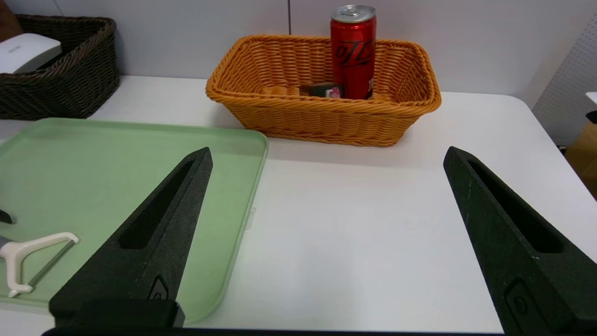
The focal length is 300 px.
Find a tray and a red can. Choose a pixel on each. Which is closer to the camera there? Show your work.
Tray: at (84, 167), depth ≈ 40.4 cm
Red can: at (353, 24), depth ≈ 34.9 cm
Compare the depths: 34.9 < 40.4
Closer to the camera: red can
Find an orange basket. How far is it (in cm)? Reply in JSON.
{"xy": [272, 63], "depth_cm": 51.3}
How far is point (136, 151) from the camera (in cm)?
42.6
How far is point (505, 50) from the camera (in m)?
0.476
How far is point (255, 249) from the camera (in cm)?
31.4
